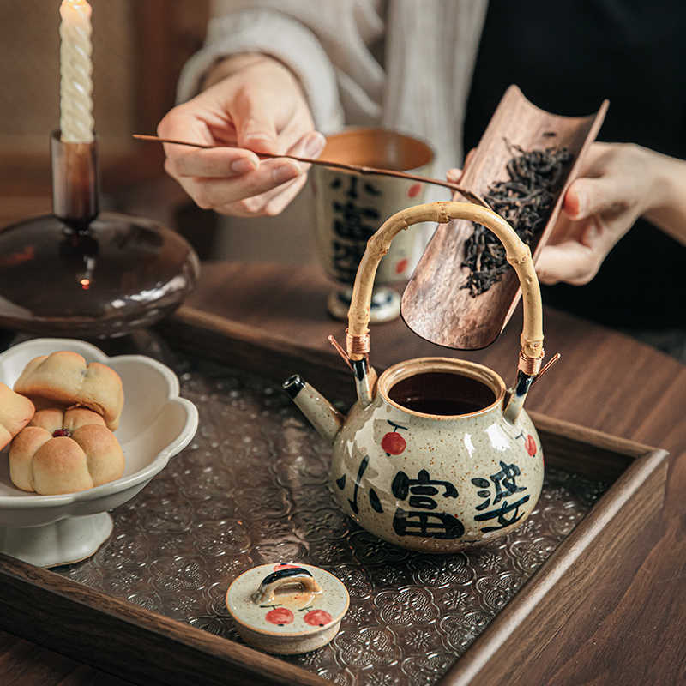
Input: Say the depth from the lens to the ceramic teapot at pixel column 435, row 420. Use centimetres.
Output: 66.8 cm
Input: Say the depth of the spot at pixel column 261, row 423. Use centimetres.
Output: 83.0 cm
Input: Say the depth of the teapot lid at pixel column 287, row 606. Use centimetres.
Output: 64.3 cm
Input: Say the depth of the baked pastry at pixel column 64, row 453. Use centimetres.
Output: 66.7 cm
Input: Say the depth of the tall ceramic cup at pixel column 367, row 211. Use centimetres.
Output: 93.7 cm
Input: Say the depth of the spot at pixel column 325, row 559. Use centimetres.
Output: 70.3 cm
